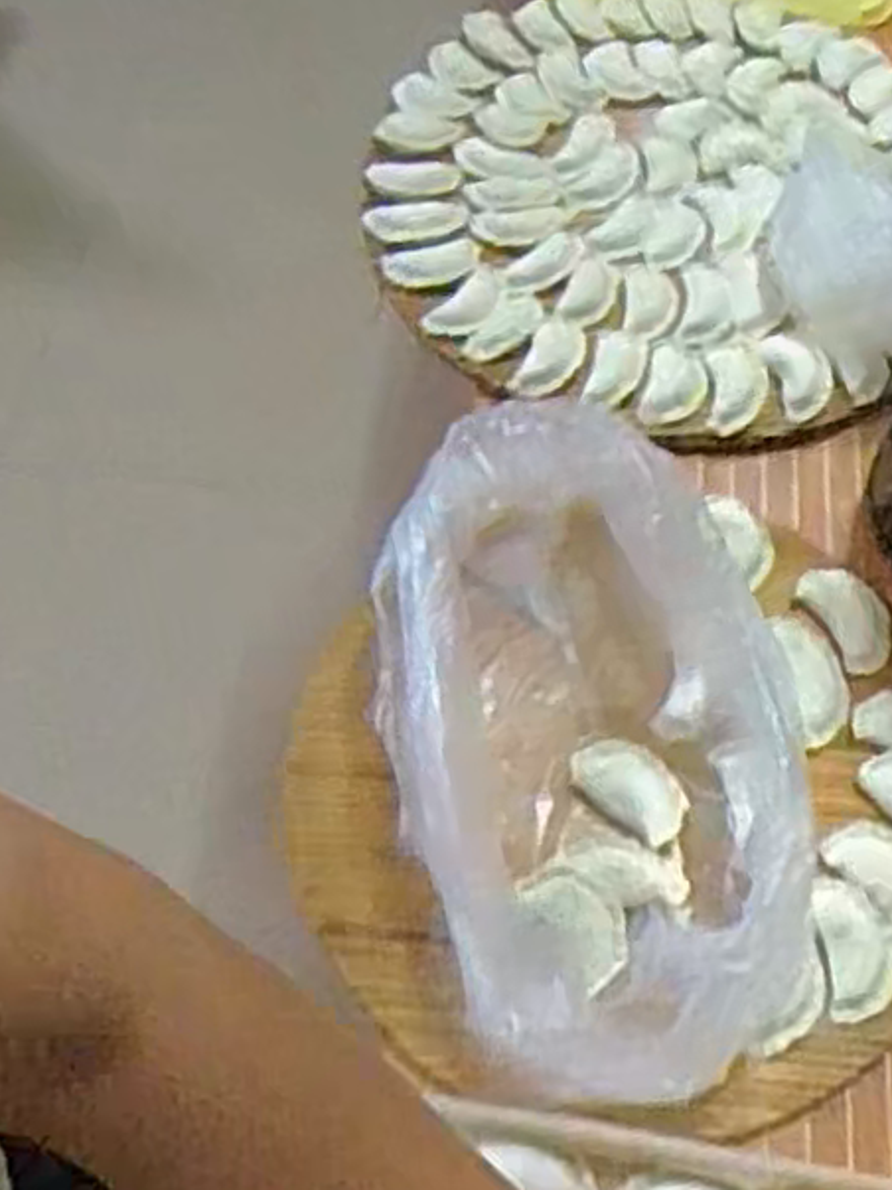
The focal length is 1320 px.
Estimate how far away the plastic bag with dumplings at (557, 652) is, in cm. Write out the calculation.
Edge pixels: (512, 401), (673, 1102)
True span ≈ 35.6 cm
Span in the image = √((673 − 512)² + (1102 − 401)²) = 719 px
Distance from the camera = focal length × true span / span in the image = 1320 × 35.6 / 719 = 65.4 cm
